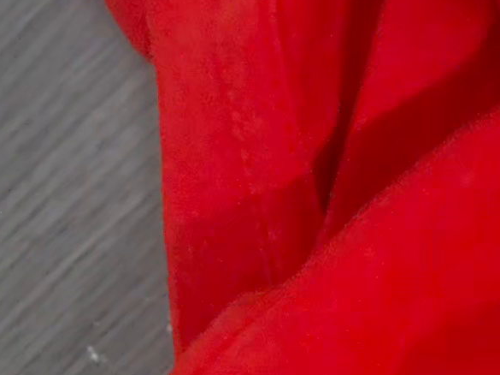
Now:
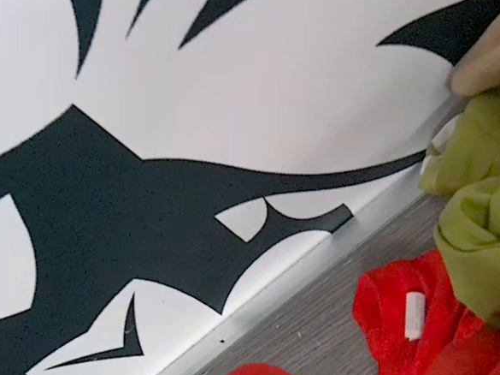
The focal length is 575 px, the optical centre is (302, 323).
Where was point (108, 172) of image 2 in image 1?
out of view
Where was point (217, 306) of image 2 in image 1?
out of view
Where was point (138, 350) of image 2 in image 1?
out of view
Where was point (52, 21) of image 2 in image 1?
out of view
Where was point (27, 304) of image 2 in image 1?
out of view
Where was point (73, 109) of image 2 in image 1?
out of view
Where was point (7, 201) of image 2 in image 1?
out of view
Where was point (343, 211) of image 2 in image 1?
out of view
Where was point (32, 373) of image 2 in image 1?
out of view
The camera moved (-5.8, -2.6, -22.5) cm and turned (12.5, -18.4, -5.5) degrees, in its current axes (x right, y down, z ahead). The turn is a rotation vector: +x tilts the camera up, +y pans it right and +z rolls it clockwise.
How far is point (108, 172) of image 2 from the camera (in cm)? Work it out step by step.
Match in image 1: out of view, so can't triangulate
Estimated depth ≈ 30.4 cm
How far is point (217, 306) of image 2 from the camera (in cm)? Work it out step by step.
Match in image 1: out of view, so can't triangulate
Estimated depth ≈ 42.6 cm
